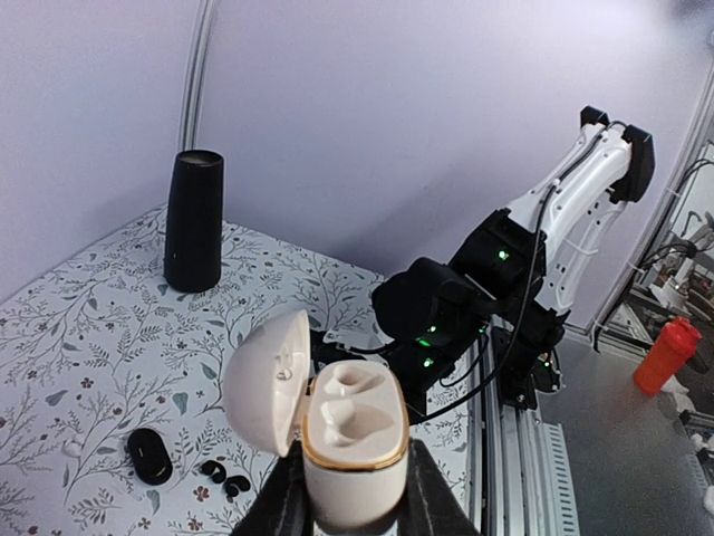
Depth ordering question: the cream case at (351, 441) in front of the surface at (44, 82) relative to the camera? Yes
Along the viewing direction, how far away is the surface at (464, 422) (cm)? 48.2 cm
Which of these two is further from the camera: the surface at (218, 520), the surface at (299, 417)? The surface at (218, 520)
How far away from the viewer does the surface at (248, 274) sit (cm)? 65.7 cm
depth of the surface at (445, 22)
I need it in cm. 57.8 cm
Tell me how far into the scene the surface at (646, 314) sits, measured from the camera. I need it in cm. 97.9 cm
